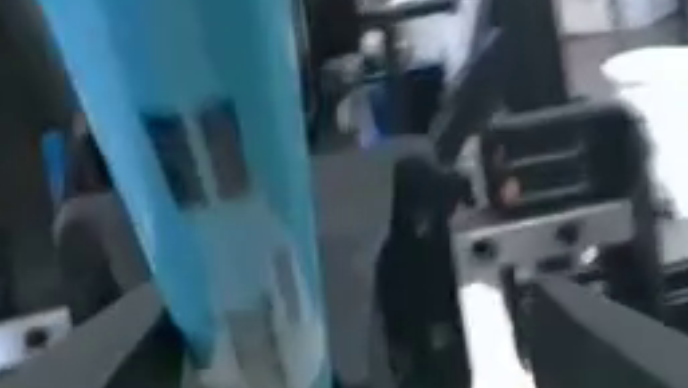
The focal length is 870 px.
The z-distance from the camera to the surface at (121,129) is 2.7 inches.
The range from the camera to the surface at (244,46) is 2.6 inches.
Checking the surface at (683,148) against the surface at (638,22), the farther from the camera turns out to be the surface at (638,22).
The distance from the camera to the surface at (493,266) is 8.4 inches.
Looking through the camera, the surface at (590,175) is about 8.4 inches away.
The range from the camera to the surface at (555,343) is 4.0 inches.
